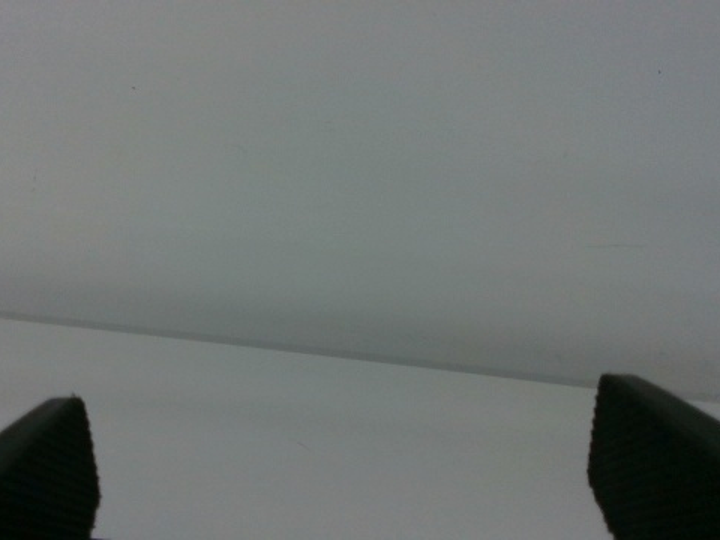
Relative to the camera, point (50, 422) sits at a depth of 10 cm.
From the viewpoint of this photo, point (44, 141) is 57 cm away.
The range from the camera to point (39, 227) is 60 cm.
